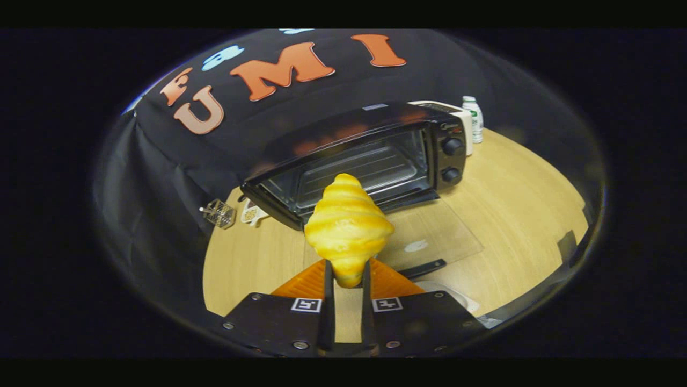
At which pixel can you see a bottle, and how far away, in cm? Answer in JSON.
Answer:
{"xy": [477, 119], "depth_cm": 38.6}

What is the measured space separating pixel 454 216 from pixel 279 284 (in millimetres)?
391

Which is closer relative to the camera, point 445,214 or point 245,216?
point 445,214

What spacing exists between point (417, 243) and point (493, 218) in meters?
0.16

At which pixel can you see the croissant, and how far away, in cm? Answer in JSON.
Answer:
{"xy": [349, 226], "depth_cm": 12.7}

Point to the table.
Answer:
(515, 215)

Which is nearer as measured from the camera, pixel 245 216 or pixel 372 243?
pixel 372 243

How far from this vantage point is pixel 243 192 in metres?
0.27

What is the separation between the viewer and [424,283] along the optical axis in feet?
0.73

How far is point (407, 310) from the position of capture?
0.06 metres

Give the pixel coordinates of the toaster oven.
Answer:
(365, 161)

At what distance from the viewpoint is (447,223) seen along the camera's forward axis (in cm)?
28.6

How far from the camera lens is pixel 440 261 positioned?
7.97 inches

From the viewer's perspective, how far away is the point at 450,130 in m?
0.22

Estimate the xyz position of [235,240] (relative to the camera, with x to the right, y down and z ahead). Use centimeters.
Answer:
(-38.7, 15.8, 50.6)

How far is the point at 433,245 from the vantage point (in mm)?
267

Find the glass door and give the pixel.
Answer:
(435,236)

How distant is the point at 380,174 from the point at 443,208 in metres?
0.15

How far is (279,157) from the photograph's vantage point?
0.962 feet

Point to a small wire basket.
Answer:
(219, 213)

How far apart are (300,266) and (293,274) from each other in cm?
2.6

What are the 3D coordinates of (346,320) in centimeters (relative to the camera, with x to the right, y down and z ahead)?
(-0.2, 22.2, 22.1)

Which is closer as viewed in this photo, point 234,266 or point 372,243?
point 372,243
